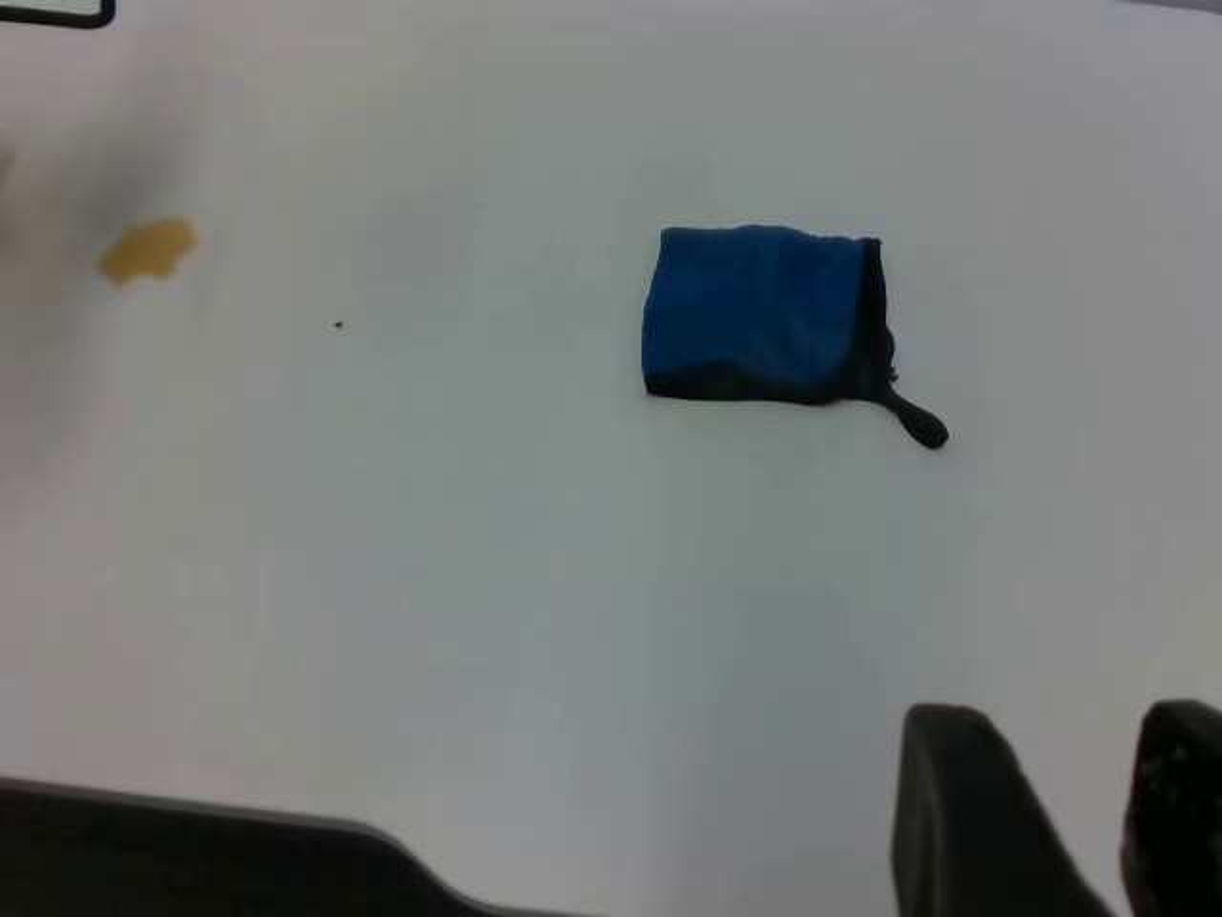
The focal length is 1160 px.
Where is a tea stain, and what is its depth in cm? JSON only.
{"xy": [146, 251], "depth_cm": 62.1}
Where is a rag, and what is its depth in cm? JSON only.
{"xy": [764, 316], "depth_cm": 58.6}
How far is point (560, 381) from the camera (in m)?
0.581
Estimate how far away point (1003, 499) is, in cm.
54.9
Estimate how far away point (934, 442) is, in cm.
56.5
